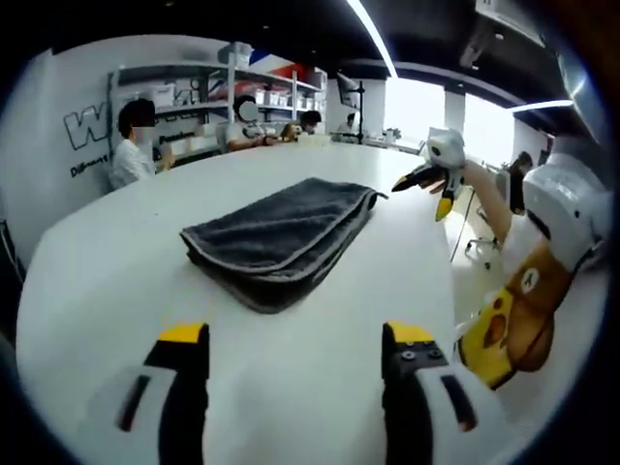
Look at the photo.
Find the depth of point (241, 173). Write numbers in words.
Sixty-nine centimetres
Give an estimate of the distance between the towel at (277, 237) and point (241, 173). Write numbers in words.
Fifty-one centimetres
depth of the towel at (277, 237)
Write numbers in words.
Twenty-six centimetres
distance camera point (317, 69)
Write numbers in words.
Four hundred four centimetres
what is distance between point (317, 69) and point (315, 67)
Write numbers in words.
Ten centimetres
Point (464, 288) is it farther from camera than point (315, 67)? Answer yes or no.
No
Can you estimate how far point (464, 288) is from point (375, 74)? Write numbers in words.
Five hundred seventy-six centimetres
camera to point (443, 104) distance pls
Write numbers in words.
Three hundred seventy-five centimetres
